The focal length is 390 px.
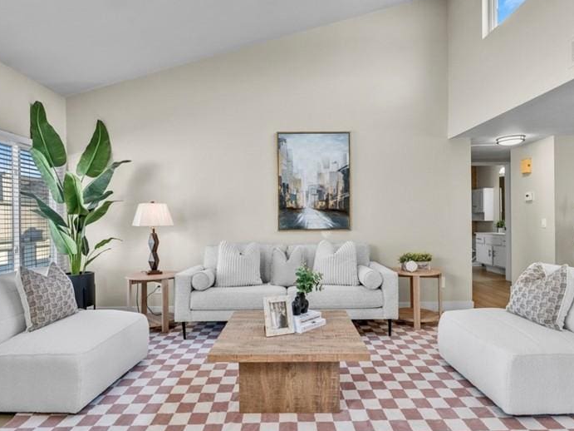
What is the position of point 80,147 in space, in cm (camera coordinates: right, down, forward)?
(-250, -82, 476)

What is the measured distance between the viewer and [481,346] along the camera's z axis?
2.42m

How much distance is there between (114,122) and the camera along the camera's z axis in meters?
4.72

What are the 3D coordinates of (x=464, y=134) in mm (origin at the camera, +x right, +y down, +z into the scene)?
(2045, -929, 4417)

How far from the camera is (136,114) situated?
4722 millimetres

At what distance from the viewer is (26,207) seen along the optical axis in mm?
4130

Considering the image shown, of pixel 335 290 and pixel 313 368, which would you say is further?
pixel 335 290

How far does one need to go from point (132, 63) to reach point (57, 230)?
1.97m

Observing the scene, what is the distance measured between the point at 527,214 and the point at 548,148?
94 centimetres

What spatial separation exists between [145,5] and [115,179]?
2102mm

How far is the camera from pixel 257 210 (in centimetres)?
470

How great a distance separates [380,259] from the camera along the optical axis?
4.70 m

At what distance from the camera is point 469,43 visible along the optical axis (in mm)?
4103

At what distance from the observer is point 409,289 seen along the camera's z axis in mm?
4693

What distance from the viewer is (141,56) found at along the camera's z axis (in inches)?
167

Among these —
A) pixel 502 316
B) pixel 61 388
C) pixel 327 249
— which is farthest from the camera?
pixel 327 249

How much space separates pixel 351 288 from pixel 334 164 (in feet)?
5.16

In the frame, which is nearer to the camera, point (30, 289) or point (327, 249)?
point (30, 289)

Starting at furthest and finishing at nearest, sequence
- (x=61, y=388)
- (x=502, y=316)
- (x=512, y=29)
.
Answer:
1. (x=512, y=29)
2. (x=502, y=316)
3. (x=61, y=388)

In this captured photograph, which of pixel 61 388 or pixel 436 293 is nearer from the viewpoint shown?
pixel 61 388

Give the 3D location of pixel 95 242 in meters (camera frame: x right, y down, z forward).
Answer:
(-2.33, 0.33, 4.75)

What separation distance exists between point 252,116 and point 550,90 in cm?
303

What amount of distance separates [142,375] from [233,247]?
5.40 ft
